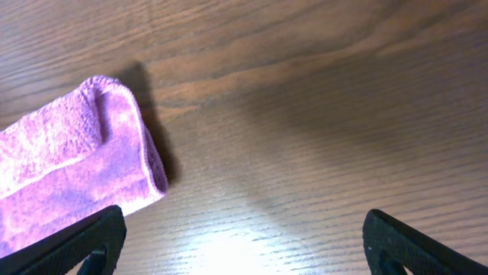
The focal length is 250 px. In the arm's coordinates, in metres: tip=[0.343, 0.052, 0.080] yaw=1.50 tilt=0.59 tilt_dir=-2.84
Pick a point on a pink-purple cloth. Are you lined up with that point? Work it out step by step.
Pink-purple cloth: at (81, 165)
Where the gripper would land: (270, 198)
Offset right in the picture ≈ -0.168 m
Offset up in the picture ≈ 0.022 m
Picture right, in the arm's axes = (cos(yaw), sin(yaw)) = (cos(1.50), sin(1.50)) = (0.071, 0.997)
Picture up, in the arm's axes = (-sin(yaw), cos(yaw)) = (-0.997, 0.071)
Move = offset right × picture right + offset up × picture up = -0.168 × (0.071, 0.997) + 0.022 × (-0.997, 0.071) = (-0.034, -0.166) m
New position = tip + move = (0.343, 0.052) + (-0.034, -0.166) = (0.309, -0.114) m
Distance to move = √((-0.034)² + (-0.166)²) = 0.169 m
Lined up (within 0.02 m)? 0.169 ≥ 0.02, so no
